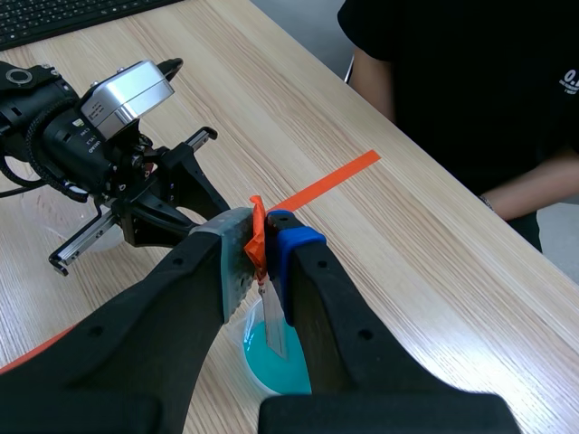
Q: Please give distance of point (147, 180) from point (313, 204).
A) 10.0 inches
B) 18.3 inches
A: A) 10.0 inches
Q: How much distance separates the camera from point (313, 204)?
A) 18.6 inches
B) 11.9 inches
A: A) 18.6 inches
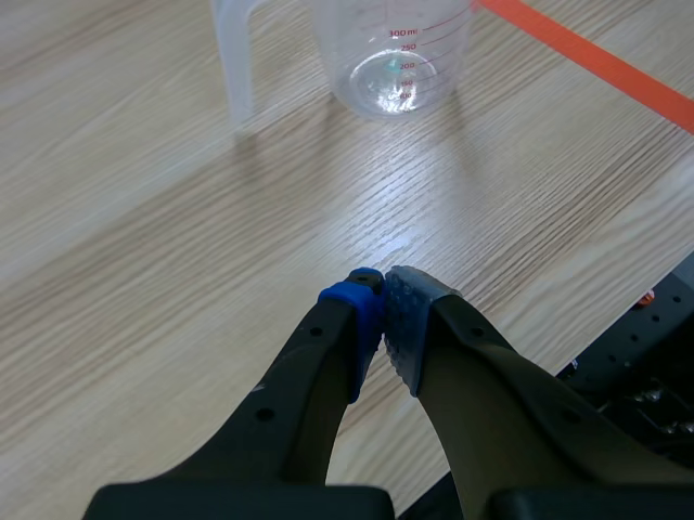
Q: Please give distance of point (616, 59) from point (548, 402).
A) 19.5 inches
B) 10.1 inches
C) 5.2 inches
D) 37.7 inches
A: B) 10.1 inches
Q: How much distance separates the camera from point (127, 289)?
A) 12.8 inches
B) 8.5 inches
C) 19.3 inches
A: B) 8.5 inches
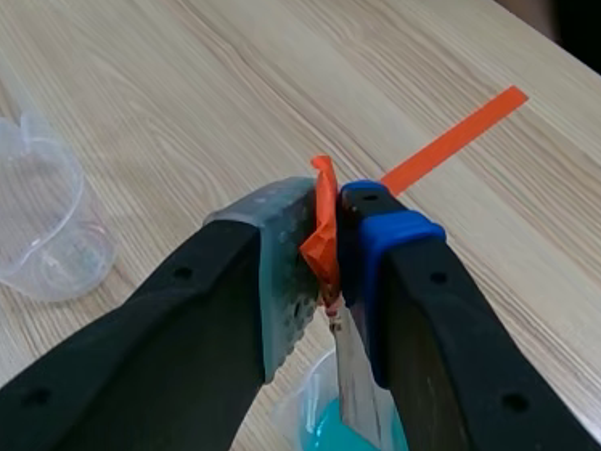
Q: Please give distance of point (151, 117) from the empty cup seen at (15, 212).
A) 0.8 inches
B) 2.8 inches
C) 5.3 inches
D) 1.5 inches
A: C) 5.3 inches
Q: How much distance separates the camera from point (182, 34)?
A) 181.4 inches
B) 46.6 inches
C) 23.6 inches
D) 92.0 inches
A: C) 23.6 inches
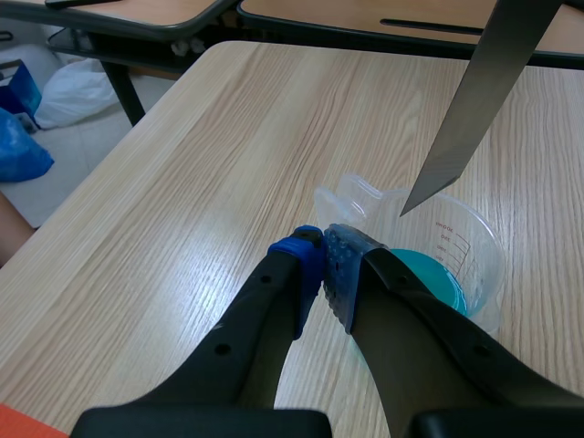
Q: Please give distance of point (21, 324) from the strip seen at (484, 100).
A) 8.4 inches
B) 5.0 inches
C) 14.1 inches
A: C) 14.1 inches
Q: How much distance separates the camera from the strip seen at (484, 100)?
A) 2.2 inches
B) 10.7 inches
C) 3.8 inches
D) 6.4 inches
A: D) 6.4 inches
